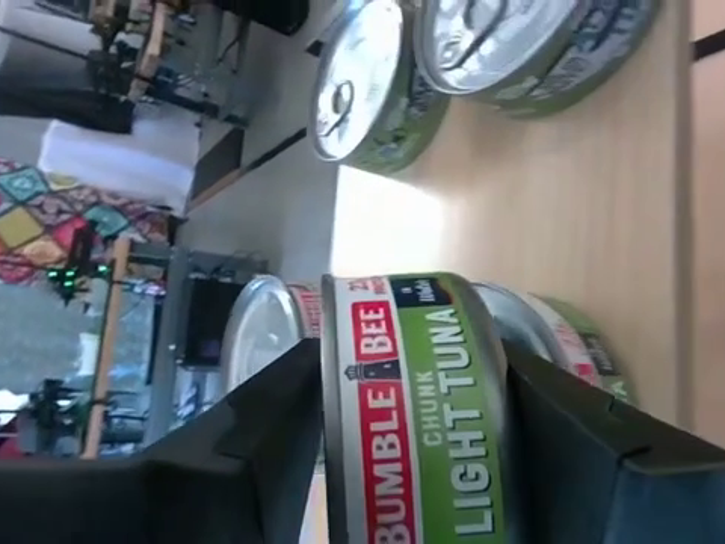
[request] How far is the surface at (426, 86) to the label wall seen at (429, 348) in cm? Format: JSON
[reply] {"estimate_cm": 16.9}
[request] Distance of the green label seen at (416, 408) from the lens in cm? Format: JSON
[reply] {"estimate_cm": 7.8}
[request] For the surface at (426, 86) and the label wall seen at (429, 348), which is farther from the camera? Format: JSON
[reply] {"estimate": "surface at (426, 86)"}
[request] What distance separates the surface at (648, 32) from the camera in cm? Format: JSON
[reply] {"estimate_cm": 15.2}
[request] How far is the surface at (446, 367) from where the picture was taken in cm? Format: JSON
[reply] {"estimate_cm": 8.1}
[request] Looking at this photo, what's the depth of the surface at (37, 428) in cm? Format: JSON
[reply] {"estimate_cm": 282.2}
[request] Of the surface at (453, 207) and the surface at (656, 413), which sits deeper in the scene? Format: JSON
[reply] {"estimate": "surface at (453, 207)"}
